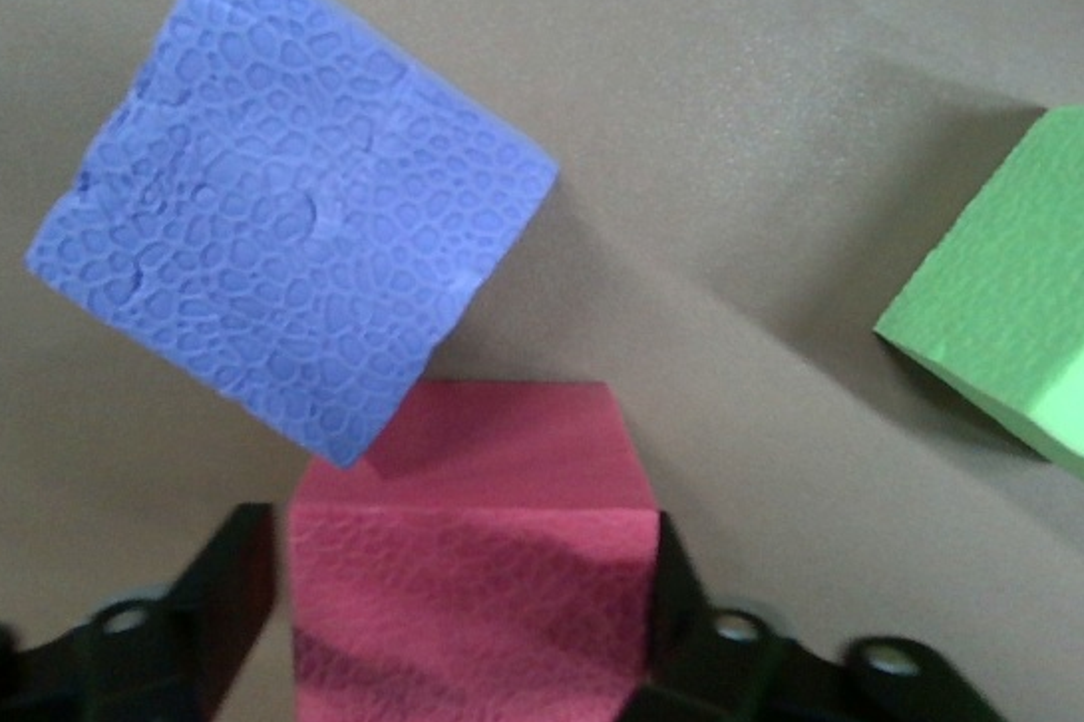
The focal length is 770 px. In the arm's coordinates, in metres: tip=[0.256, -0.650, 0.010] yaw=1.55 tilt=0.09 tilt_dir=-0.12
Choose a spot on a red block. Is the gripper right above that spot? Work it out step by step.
Red block: at (466, 571)
Going straight down, the gripper lands at: (453, 562)
Error right in the image ≈ 0.006 m
Error up in the image ≈ 0.021 m
Image right, in the arm's axes = (cos(yaw), sin(yaw)) = (cos(1.55), sin(1.55)) = (0.021, 1.000)
Image up, in the arm's axes = (-sin(yaw), cos(yaw)) = (-1.000, 0.021)
Move = error right × image right + error up × image up = 0.006 × (0.021, 1.000) + 0.021 × (-1.000, 0.021) = (-0.021, 0.006) m
Goal = tip + move = (0.256, -0.650) + (-0.021, 0.006) = (0.235, -0.644) m
Distance to move = √((-0.021)² + 0.006²) = 0.022 m
Lined up (within 0.02 m)? 0.022 ≥ 0.02, so no
